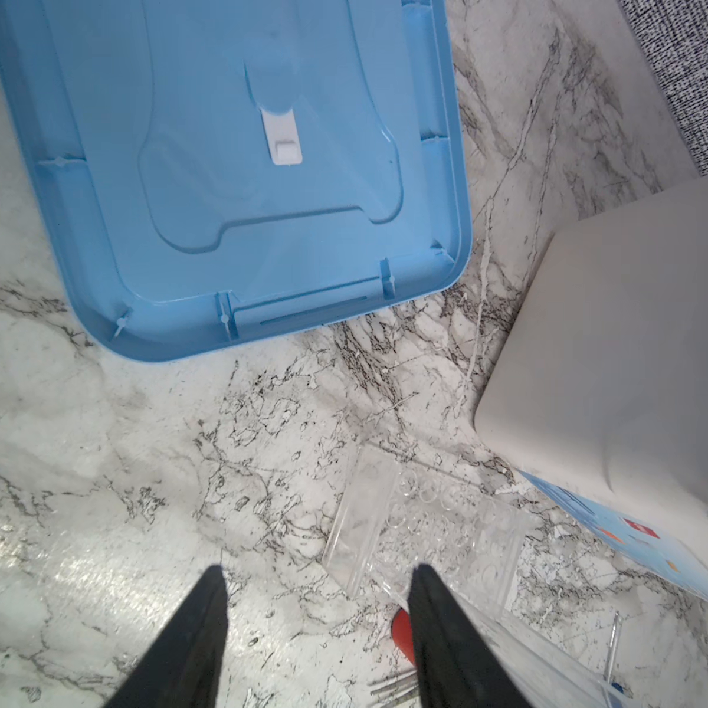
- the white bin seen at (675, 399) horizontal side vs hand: Right
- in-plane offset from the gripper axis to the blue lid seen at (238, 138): 3.8 cm to the left and 9.3 cm up
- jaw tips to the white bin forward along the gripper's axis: 9.7 cm
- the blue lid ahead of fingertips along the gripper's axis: 17.6 cm
